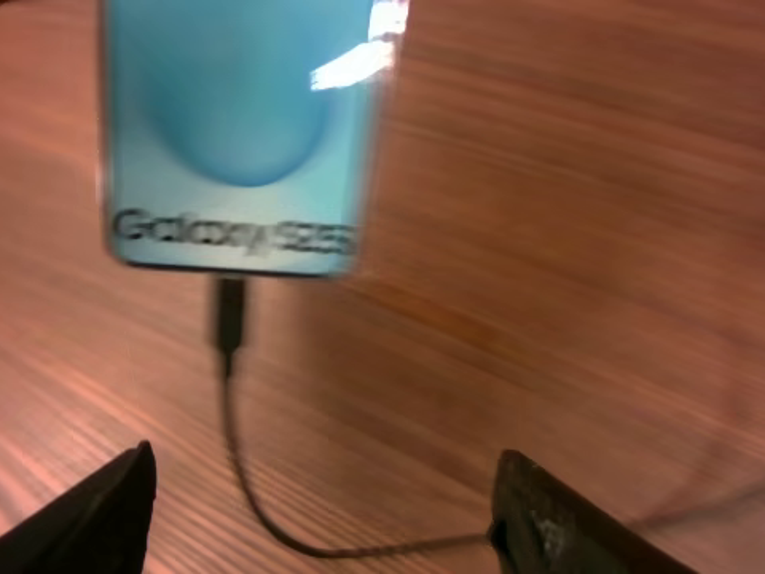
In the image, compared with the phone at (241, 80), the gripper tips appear lower.
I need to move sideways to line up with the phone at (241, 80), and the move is 0.8 inches to the left.
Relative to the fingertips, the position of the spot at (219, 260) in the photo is higher.
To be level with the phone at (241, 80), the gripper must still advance 2.7 inches.
